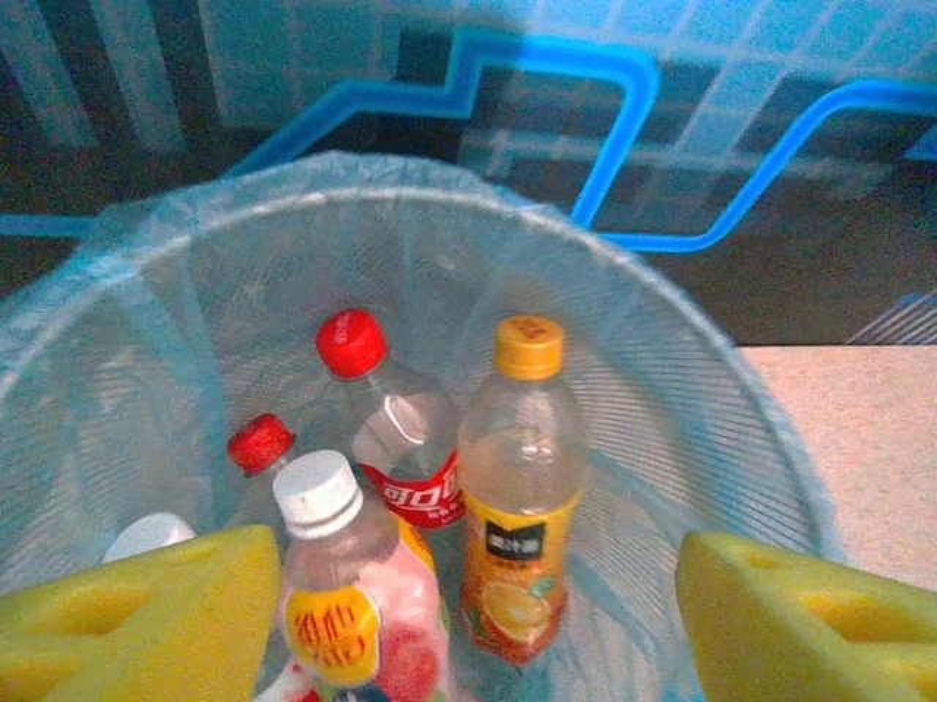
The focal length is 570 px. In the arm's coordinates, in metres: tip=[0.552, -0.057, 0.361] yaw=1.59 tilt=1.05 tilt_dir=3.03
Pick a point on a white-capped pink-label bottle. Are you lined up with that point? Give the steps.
White-capped pink-label bottle: at (344, 585)
Going straight down, the gripper lands at: (388, 643)
Offset right in the image ≈ -0.019 m
Offset up in the image ≈ 0.017 m
Image right, in the arm's axes = (cos(yaw), sin(yaw)) = (cos(1.59), sin(1.59)) = (-0.019, 1.000)
Image up, in the arm's axes = (-sin(yaw), cos(yaw)) = (-1.000, -0.019)
Move = offset right * image right + offset up * image up = -0.019 * (-0.019, 1.000) + 0.017 * (-1.000, -0.019) = (-0.017, -0.019) m
New position = tip + move = (0.552, -0.057) + (-0.017, -0.019) = (0.535, -0.076) m
Distance to move = sqrt((-0.017)^2 + (-0.019)^2) = 0.025 m
Lined up (within 0.02 m)? 0.025 >= 0.02, so no
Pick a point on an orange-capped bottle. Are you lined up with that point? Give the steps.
Orange-capped bottle: at (523, 483)
Going straight down, the gripper lands at: (388, 643)
Offset right in the image ≈ 0.056 m
Offset up in the image ≈ 0.068 m
Image right, in the arm's axes = (cos(yaw), sin(yaw)) = (cos(1.59), sin(1.59)) = (-0.019, 1.000)
Image up, in the arm's axes = (-sin(yaw), cos(yaw)) = (-1.000, -0.019)
Move = offset right * image right + offset up * image up = 0.056 * (-0.019, 1.000) + 0.068 * (-1.000, -0.019) = (-0.069, 0.055) m
New position = tip + move = (0.552, -0.057) + (-0.069, 0.055) = (0.483, -0.002) m
Distance to move = sqrt((-0.069)^2 + 0.055^2) = 0.088 m
Lined up (within 0.02 m)? 0.088 >= 0.02, so no
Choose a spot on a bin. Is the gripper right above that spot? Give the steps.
Bin: at (659, 366)
Going straight down, the gripper lands at: (388, 643)
Offset right in the image ≈ 0.095 m
Offset up in the image ≈ 0.097 m
Image right, in the arm's axes = (cos(yaw), sin(yaw)) = (cos(1.59), sin(1.59)) = (-0.019, 1.000)
Image up, in the arm's axes = (-sin(yaw), cos(yaw)) = (-1.000, -0.019)
Move = offset right * image right + offset up * image up = 0.095 * (-0.019, 1.000) + 0.097 * (-1.000, -0.019) = (-0.099, 0.093) m
New position = tip + move = (0.552, -0.057) + (-0.099, 0.093) = (0.453, 0.036) m
Distance to move = sqrt((-0.099)^2 + 0.093^2) = 0.136 m
Lined up (within 0.02 m)? 0.136 >= 0.02, so no
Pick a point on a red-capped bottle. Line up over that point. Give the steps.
Red-capped bottle: at (384, 424)
Going straight down, the gripper lands at: (388, 643)
Offset right in the image ≈ -0.008 m
Offset up in the image ≈ 0.102 m
Image right, in the arm's axes = (cos(yaw), sin(yaw)) = (cos(1.59), sin(1.59)) = (-0.019, 1.000)
Image up, in the arm's axes = (-sin(yaw), cos(yaw)) = (-1.000, -0.019)
Move = offset right * image right + offset up * image up = -0.008 * (-0.019, 1.000) + 0.102 * (-1.000, -0.019) = (-0.102, -0.010) m
New position = tip + move = (0.552, -0.057) + (-0.102, -0.010) = (0.450, -0.067) m
Distance to move = sqrt((-0.102)^2 + (-0.010)^2) = 0.102 m
Lined up to begin with (within 0.02 m)? 0.102 >= 0.02, so no
